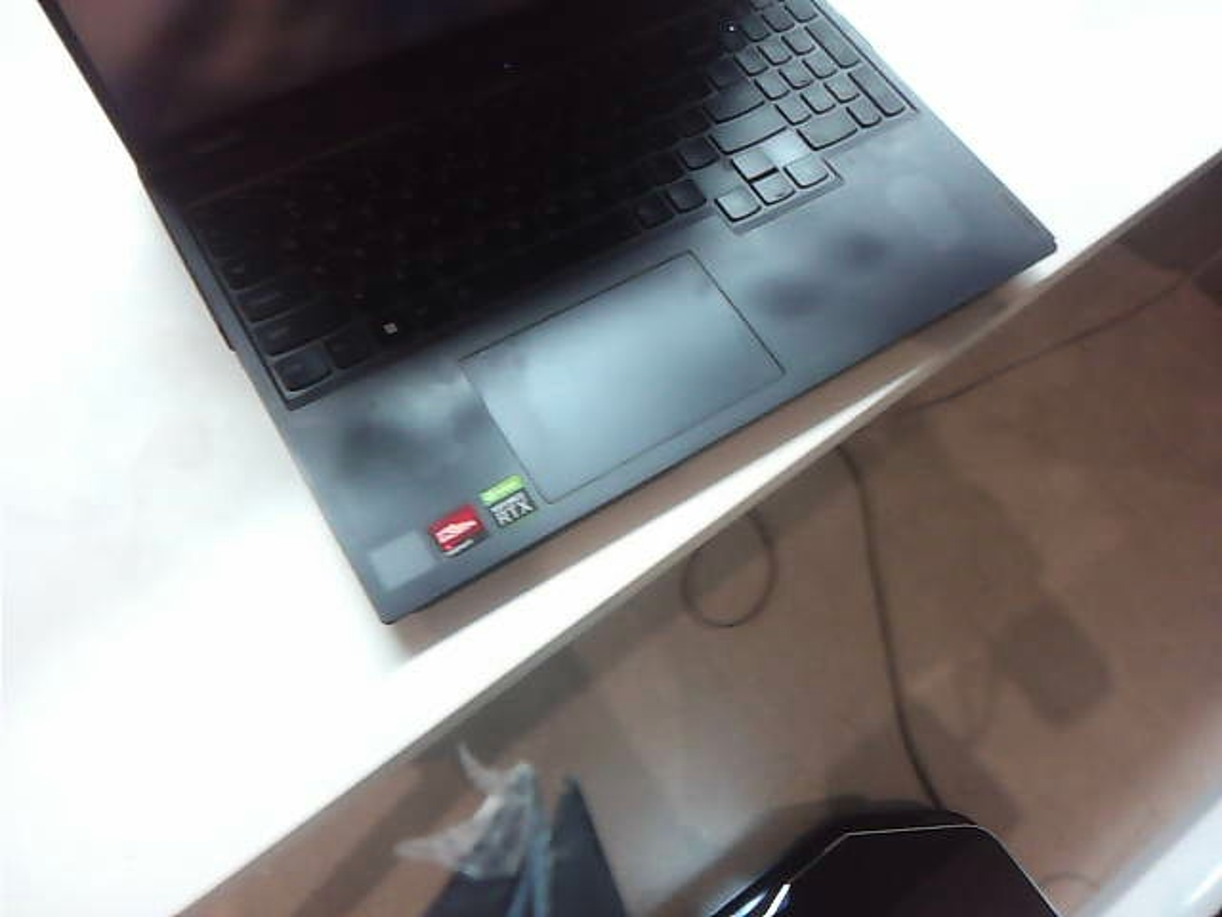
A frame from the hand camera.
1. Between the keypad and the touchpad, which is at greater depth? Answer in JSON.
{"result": "keypad"}
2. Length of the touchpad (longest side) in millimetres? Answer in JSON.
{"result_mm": 119}
